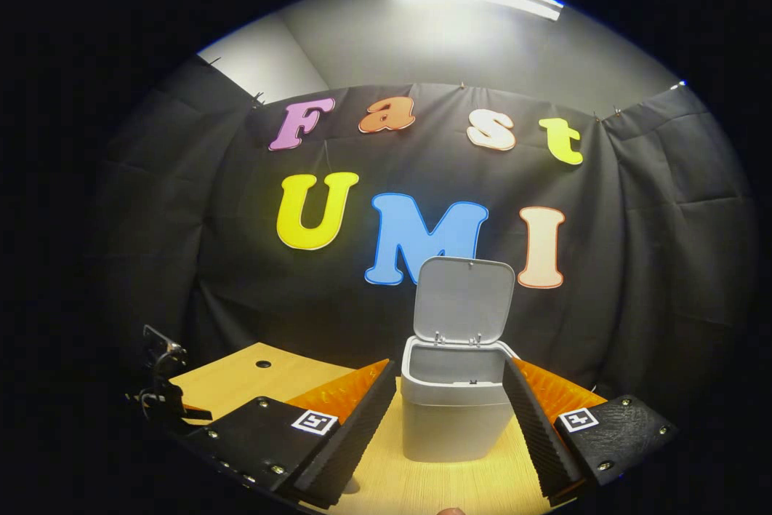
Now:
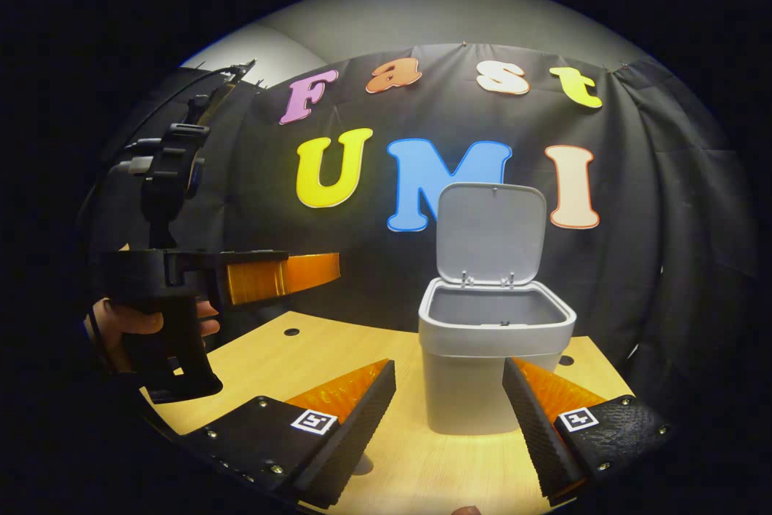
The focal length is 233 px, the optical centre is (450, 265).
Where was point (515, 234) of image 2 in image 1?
[484, 302]
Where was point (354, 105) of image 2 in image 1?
[344, 144]
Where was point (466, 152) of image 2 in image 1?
[445, 212]
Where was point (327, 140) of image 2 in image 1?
[313, 179]
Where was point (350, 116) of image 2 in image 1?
[339, 156]
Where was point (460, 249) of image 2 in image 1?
[435, 313]
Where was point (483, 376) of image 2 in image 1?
[454, 418]
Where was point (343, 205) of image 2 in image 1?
[322, 250]
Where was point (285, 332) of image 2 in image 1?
[256, 364]
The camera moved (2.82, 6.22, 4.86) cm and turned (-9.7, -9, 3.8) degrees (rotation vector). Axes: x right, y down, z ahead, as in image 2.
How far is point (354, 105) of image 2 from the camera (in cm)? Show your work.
Match in image 1: (344, 144)
Lens distortion: too large to triangulate
Depth ≈ 56.4 cm
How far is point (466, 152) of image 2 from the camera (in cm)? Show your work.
Match in image 1: (445, 212)
Lens distortion: too large to triangulate
Depth ≈ 58.3 cm
